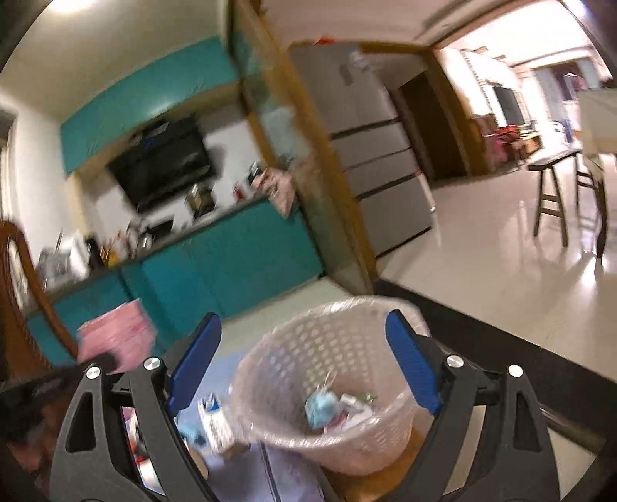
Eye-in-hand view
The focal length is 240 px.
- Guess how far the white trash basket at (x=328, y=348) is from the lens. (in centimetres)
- Approximately 42.6 cm
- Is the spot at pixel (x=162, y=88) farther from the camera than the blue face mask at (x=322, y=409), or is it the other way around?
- The spot at pixel (x=162, y=88)
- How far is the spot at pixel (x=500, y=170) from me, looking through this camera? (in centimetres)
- Approximately 258.9 cm
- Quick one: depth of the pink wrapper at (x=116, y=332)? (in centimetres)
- Approximately 16.3 cm
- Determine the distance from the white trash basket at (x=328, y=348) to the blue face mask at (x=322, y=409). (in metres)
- Approximately 0.122 m
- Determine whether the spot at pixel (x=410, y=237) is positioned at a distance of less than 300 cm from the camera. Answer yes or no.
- Yes
